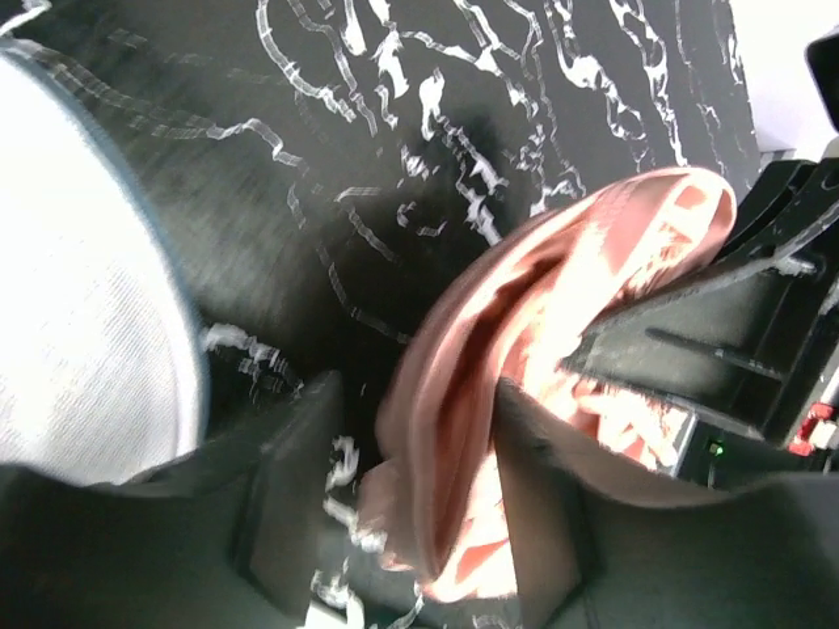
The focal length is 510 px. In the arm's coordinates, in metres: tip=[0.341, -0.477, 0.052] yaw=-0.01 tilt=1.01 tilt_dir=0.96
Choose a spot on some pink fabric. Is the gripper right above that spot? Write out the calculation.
Pink fabric: pixel (514, 315)
Where the gripper would land: (414, 385)
Gap right in the picture ≈ 0.012 m
Gap up in the picture ≈ 0.022 m
Picture right, in the arm's axes = (cos(yaw), sin(yaw)) = (cos(-0.01), sin(-0.01)) = (1.000, -0.010)
Picture up, in the arm's axes = (-sin(yaw), cos(yaw)) = (0.010, 1.000)
Move = gap right · picture right + gap up · picture up = 0.012 · (1.000, -0.010) + 0.022 · (0.010, 1.000) = (0.012, 0.022) m
Goal = tip + move = (0.341, -0.477) + (0.012, 0.022) = (0.353, -0.455) m
Distance to move = √(0.012² + 0.022²) = 0.025 m
Lined up (within 0.02 m)? 0.025 ≥ 0.02, so no
